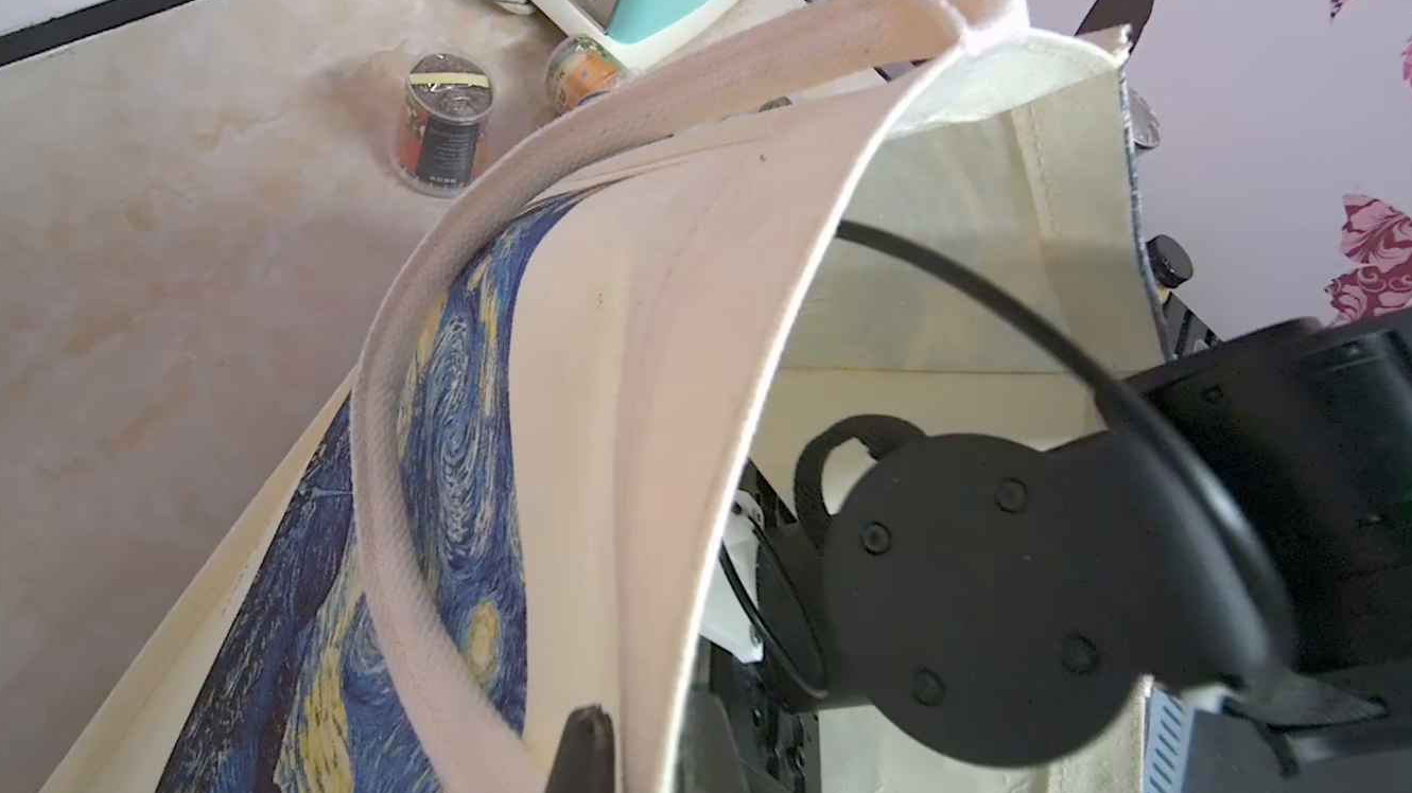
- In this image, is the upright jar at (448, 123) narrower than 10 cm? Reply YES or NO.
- YES
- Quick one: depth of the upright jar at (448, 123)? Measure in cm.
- 43.8 cm
